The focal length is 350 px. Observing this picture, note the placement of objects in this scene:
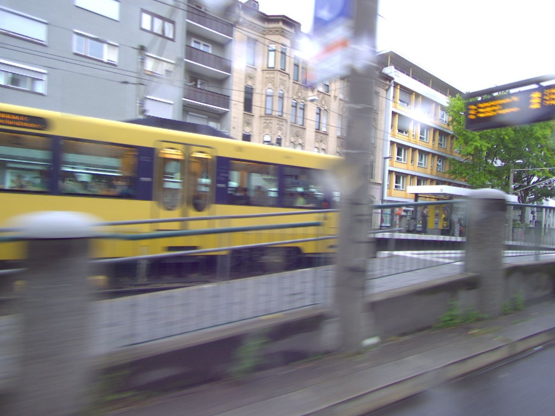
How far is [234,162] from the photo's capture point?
9.37m

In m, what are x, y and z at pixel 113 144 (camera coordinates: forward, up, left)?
(7.77, 1.37, 3.69)

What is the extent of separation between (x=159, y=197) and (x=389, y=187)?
37652 mm

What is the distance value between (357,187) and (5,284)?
7.69 m

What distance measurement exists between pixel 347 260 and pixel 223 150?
21.3 ft

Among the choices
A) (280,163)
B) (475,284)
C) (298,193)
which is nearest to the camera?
(475,284)

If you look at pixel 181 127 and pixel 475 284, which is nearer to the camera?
pixel 475 284

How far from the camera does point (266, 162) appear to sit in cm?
985

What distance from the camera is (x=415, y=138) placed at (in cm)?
4551

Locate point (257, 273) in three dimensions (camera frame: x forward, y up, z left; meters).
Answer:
(9.99, -1.81, 0.59)

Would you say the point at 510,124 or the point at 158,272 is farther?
the point at 158,272

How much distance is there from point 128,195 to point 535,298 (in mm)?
8062

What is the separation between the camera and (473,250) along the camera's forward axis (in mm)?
4733

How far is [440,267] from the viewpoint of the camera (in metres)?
5.27

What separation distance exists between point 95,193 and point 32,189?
1142mm

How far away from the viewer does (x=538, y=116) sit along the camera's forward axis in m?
6.31

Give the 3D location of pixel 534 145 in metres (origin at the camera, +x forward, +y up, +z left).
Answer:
(42.90, 7.27, -31.00)

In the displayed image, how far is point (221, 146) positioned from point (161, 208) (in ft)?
7.20

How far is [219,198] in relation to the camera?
359 inches

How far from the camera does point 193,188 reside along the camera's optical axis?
872 centimetres

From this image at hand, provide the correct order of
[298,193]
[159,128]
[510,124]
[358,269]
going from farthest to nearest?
1. [298,193]
2. [159,128]
3. [510,124]
4. [358,269]

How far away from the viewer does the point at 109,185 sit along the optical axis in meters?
7.75

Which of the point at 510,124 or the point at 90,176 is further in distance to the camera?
the point at 90,176
